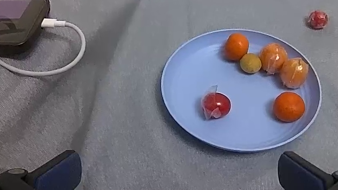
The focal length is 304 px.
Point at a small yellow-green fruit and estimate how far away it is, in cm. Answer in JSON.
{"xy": [249, 63], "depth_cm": 38.7}
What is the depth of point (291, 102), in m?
0.330
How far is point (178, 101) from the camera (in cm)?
36.4
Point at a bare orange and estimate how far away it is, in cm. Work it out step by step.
Pixel: (236, 46)
Edges: (230, 60), (242, 34)
Span in pixels = sqrt((242 - 230)^2 + (60 - 34)^2) = 29 px
Actual span: about 3.9 cm
Depth = focal length * actual span / span in pixels = 304 * 3.9 / 29 = 40.9 cm
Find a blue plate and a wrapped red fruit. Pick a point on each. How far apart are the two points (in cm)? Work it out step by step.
Blue plate: at (190, 93), depth: about 37.4 cm
Wrapped red fruit: at (215, 104), depth: about 34.0 cm
Gap across the image: about 3.0 cm
Depth gap = 37.4 - 34.0 = 3.4 cm
Distance = sqrt(gap across the image^2 + depth gap^2) = sqrt(3.0^2 + 3.4^2) = 4.5 cm
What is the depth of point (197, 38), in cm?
41.7
